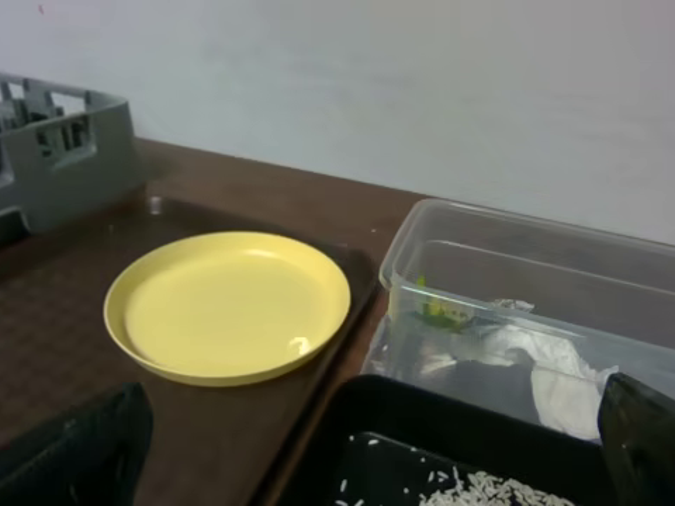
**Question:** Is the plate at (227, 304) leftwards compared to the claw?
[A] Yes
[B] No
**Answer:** [A] Yes

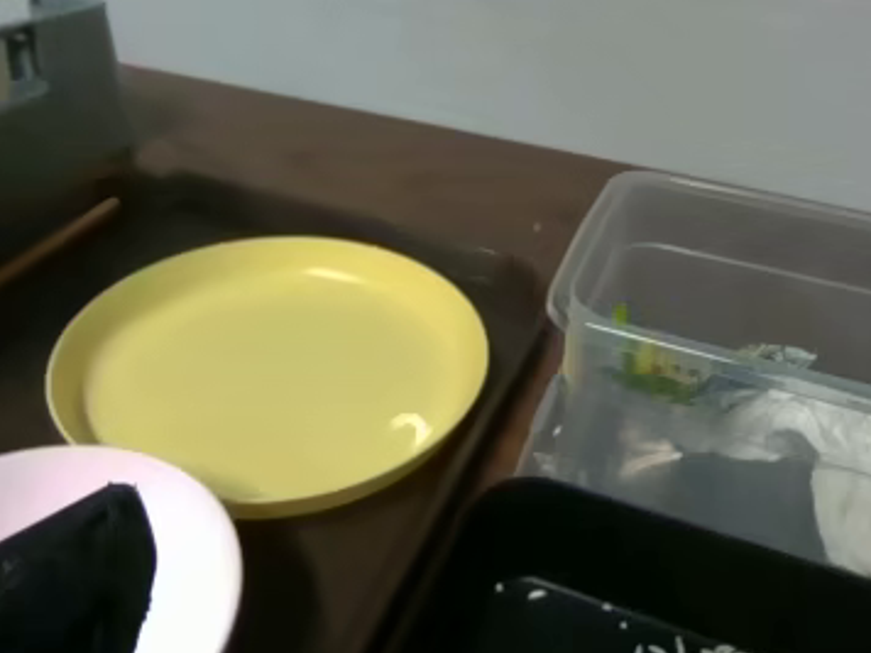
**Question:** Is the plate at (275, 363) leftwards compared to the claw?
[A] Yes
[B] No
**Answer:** [A] Yes

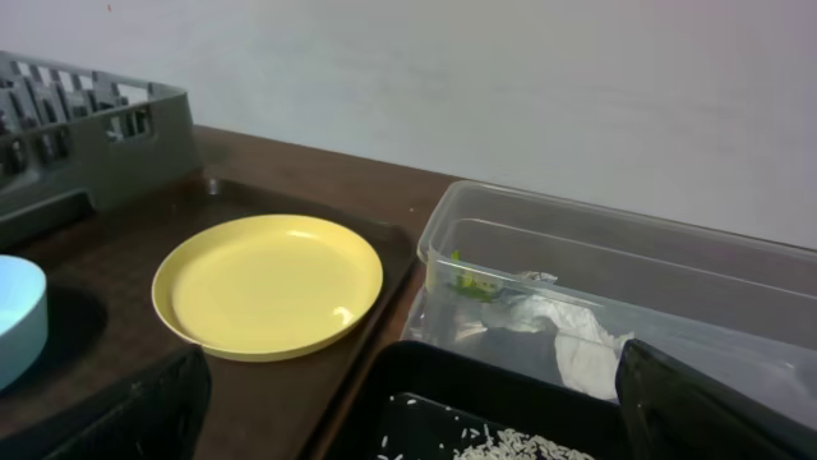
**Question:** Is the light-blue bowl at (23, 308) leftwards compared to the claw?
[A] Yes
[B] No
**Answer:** [A] Yes

